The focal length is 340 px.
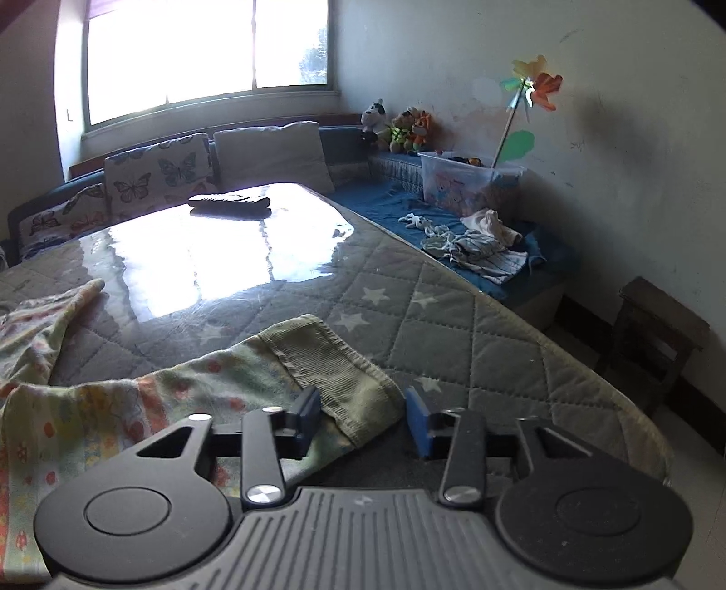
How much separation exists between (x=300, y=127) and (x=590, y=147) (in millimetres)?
1471

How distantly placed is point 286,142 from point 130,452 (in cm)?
188.6

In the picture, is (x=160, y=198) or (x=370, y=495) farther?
(x=160, y=198)

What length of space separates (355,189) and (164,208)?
3.378 ft

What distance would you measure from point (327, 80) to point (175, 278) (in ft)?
9.481

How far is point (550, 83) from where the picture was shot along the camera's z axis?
86.7 centimetres

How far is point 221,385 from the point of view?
17.6 cm

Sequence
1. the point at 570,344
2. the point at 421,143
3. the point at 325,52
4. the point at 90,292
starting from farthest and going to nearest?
the point at 325,52 > the point at 421,143 > the point at 570,344 > the point at 90,292

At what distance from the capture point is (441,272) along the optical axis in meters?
0.296

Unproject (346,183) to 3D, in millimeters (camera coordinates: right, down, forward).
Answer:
(-96, -775, 1891)

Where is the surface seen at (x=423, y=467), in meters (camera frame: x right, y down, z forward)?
(0.027, 0.070, 0.141)

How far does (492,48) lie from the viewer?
1103 millimetres

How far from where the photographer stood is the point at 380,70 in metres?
1.842

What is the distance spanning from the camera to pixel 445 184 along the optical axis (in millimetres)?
1354

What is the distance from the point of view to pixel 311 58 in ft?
7.326

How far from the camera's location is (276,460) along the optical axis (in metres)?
0.068

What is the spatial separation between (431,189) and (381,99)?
3.423 ft

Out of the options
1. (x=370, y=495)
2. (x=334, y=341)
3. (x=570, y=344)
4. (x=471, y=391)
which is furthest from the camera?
(x=570, y=344)

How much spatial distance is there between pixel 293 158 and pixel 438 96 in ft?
2.855

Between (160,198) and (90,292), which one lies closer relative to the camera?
(90,292)

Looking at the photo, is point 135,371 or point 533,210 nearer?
point 135,371

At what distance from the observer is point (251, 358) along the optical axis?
0.637ft

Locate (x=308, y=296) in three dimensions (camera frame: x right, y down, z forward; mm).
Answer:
(-43, -14, 262)
